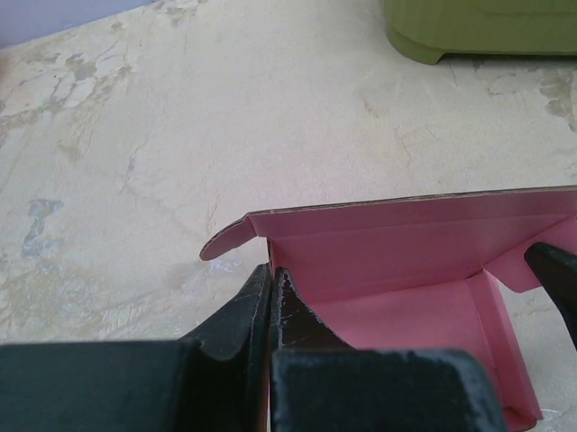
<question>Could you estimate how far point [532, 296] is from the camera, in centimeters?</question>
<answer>23.5 centimeters</answer>
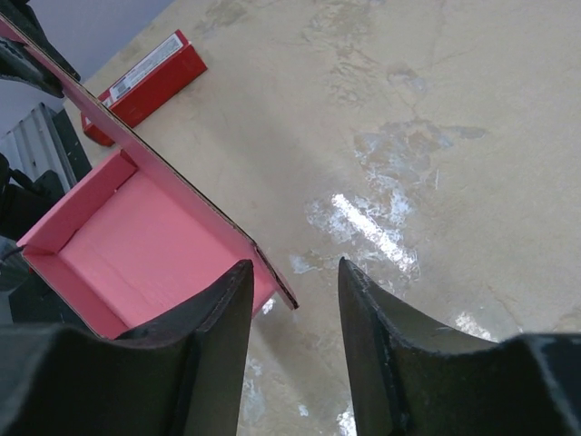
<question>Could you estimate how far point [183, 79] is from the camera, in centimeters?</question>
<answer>48.7 centimeters</answer>
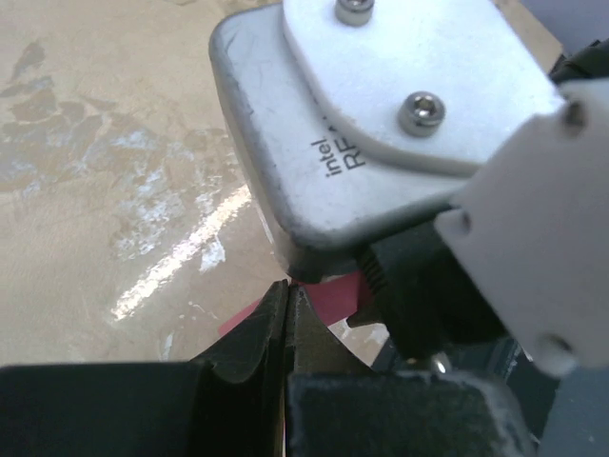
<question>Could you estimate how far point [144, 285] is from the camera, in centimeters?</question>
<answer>23.9 centimeters</answer>
